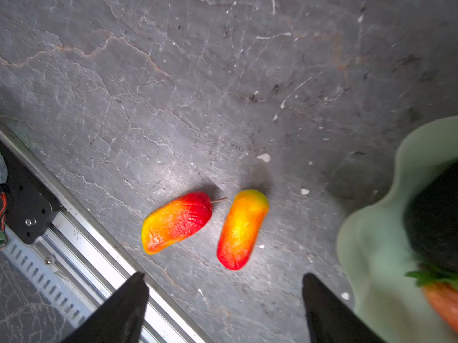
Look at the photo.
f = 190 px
Horizontally, the elongated fruit at 248,211 falls on this side of the gripper in the photo: right
In the frame, the elongated fruit at 248,211 relative to the pale green fruit bowl at 376,255 is on the left.
The correct sideways move for the gripper to avoid the dark blackish oval fruit at 452,205 is to the left.
